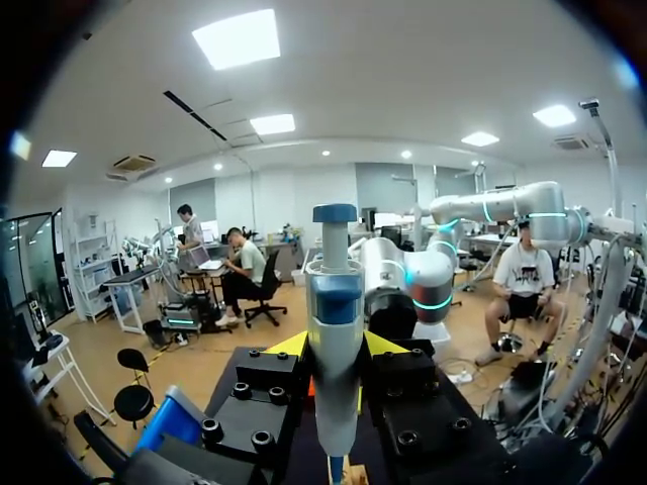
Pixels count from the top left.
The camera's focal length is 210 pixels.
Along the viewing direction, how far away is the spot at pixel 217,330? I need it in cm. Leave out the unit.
217
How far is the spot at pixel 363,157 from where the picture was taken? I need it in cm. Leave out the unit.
473
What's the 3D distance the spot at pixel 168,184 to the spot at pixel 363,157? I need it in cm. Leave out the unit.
505
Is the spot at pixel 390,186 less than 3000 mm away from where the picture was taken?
No.
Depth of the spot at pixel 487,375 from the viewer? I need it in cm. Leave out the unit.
115
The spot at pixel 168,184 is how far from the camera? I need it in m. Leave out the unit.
4.14
